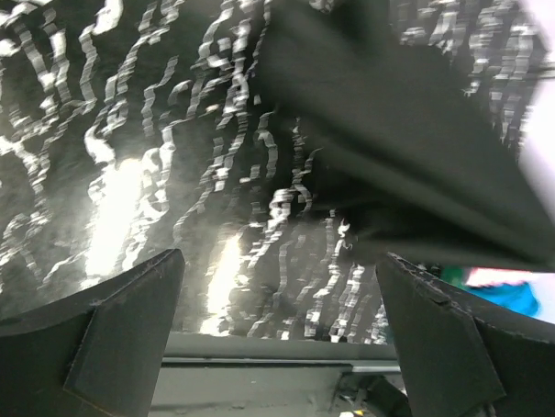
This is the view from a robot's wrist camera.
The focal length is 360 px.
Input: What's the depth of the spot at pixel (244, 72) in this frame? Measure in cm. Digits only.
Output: 40.2
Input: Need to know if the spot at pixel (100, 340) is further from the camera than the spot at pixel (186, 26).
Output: no
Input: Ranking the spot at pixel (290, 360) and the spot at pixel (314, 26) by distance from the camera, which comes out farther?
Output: spot at pixel (290, 360)
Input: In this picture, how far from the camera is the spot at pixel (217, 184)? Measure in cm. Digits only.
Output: 41.2
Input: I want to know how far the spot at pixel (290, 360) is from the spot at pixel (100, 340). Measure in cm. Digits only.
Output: 49.5
